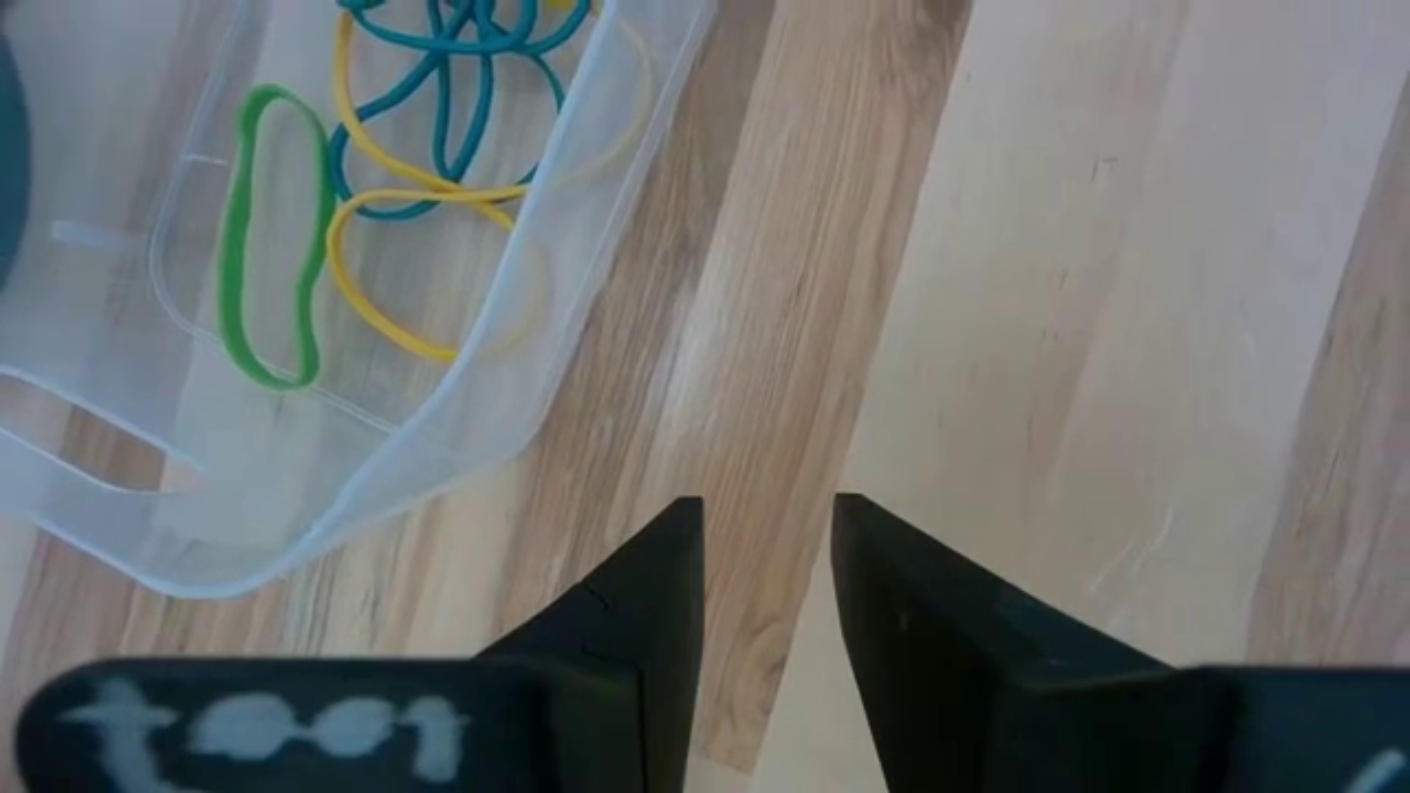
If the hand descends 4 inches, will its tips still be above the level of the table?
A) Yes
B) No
B

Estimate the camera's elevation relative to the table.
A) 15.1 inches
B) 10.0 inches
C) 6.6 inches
C

